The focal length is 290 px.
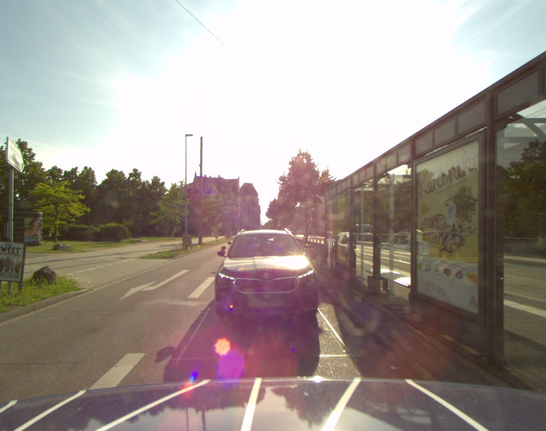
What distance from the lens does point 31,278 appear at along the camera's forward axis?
7490 mm

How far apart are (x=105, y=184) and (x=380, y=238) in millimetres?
57565

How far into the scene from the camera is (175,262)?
49.7 ft

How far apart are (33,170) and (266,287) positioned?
48012 mm

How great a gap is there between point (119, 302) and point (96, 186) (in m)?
49.3

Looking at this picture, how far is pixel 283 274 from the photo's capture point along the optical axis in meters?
4.69

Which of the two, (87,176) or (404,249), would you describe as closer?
(404,249)

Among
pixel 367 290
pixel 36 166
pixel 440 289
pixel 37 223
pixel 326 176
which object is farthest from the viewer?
pixel 36 166

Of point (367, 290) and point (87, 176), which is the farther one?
point (87, 176)

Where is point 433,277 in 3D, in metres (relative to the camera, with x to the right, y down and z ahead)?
(1.90, 0.75, 3.55)

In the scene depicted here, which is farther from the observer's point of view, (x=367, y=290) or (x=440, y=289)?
(x=367, y=290)

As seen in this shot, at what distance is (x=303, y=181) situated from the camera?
1672 centimetres

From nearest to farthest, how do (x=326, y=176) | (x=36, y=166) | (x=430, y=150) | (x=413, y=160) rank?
(x=430, y=150) < (x=413, y=160) < (x=326, y=176) < (x=36, y=166)

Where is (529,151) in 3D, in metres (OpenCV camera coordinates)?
(3.45, -0.86, 4.21)

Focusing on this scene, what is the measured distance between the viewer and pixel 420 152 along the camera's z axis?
3.91 meters

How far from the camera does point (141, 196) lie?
5661cm

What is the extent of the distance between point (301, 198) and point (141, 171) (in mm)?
49331

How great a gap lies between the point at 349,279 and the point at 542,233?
2502cm

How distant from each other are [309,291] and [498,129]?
3143mm

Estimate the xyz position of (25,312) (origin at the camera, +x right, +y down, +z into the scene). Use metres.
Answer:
(-5.03, 1.97, 5.59)

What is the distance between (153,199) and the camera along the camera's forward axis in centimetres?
5715

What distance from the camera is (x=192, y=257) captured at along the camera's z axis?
57.5 feet

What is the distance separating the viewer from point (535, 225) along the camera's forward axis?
933 inches
